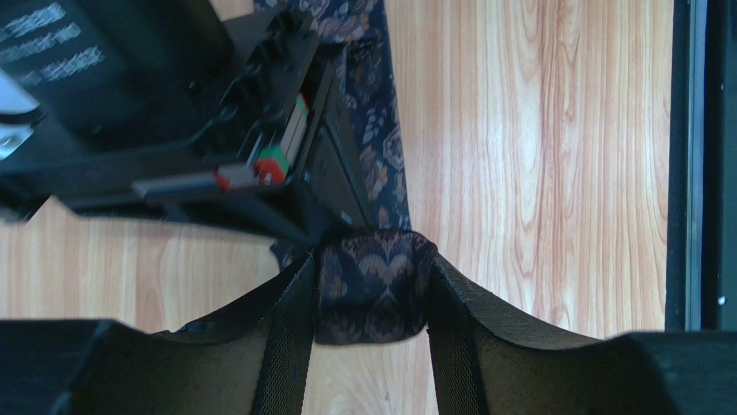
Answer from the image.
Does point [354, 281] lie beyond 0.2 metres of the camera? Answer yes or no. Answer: no
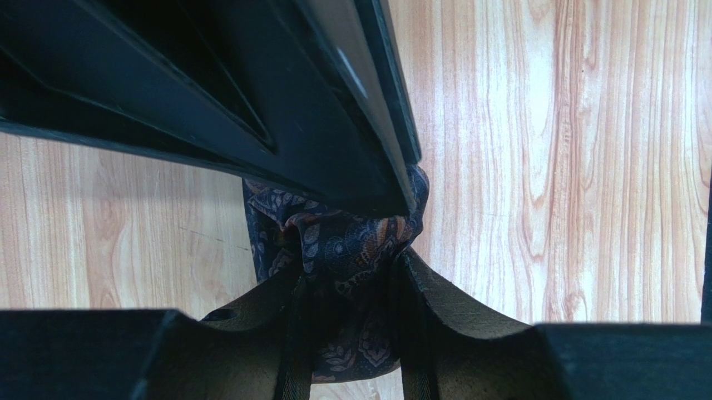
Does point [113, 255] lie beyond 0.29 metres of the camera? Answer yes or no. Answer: no
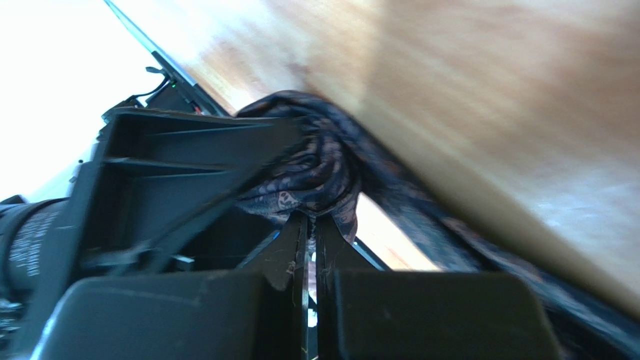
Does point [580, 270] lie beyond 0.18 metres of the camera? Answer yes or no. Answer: no
